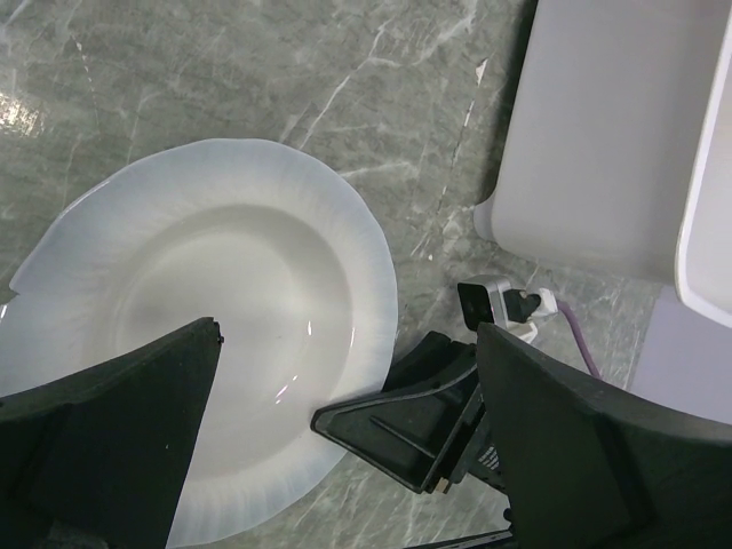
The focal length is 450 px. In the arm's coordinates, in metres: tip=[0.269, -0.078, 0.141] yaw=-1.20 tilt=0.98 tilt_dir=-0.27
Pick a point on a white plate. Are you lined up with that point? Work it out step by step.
White plate: pixel (243, 233)
Where the gripper would land, going straight down: (197, 280)
Gap right in the picture ≈ 0.026 m
Gap up in the picture ≈ 0.025 m
Picture right, in the arm's axes = (cos(yaw), sin(yaw)) = (cos(-1.20), sin(-1.20)) = (0.362, -0.932)
Picture up, in the arm's axes = (-sin(yaw), cos(yaw)) = (0.932, 0.362)
Move = gap right * picture right + gap up * picture up = 0.026 * (0.362, -0.932) + 0.025 * (0.932, 0.362) = (0.033, -0.015) m
New position = tip + move = (0.269, -0.078) + (0.033, -0.015) = (0.302, -0.093) m
Distance to move = sqrt(0.033^2 + (-0.015)^2) = 0.036 m
Lined up (within 0.02 m)? 0.036 >= 0.02, so no
